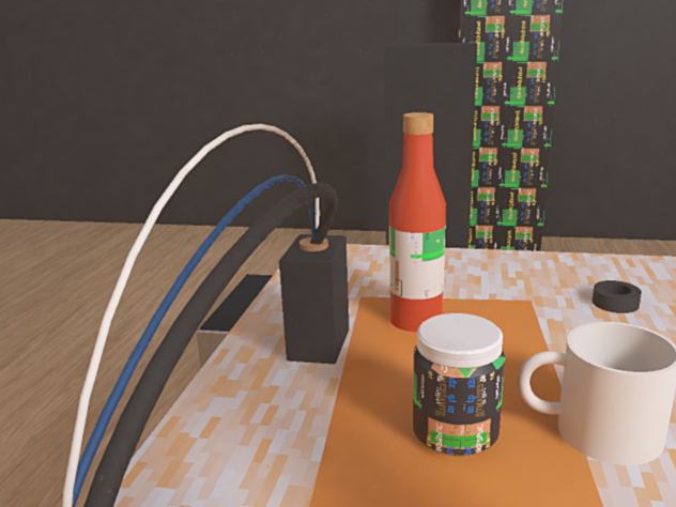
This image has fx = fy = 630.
Which is closest to the camera between the bottle at column 416, row 230 and the jar at column 458, row 384? -> Out of the bottle at column 416, row 230 and the jar at column 458, row 384, closest to the camera is the jar.
Checking: how far is the mug at column 610, row 397 from my camera right now? A rough figure will do. -> The mug at column 610, row 397 lies at roughly 46 centimetres from the camera.
How far into the scene is the point at column 620, row 328, counting from the camera? A rough figure will do. -> The point at column 620, row 328 sits 52 centimetres from the camera.
Could you estimate how far the point at column 305, row 347 is from the camera? A rough figure will do. -> In camera coordinates, the point at column 305, row 347 has a depth of 63 centimetres.
Which object has the greater depth, the point at column 438, row 100 or the point at column 496, row 429? -> Given the point at column 438, row 100 and the point at column 496, row 429, the farther one from the lens is the point at column 438, row 100.
How far apart, point to point, are the jar at column 458, row 384 and the mug at column 610, row 397? A rough figure will do. -> Taking depth into account, the jar at column 458, row 384 and the mug at column 610, row 397 are 11 centimetres apart.
What's the distance to the point at column 204, row 446 from the camera position? A rough figure will do. -> Along the camera's viewing axis, the point at column 204, row 446 is 52 centimetres out.
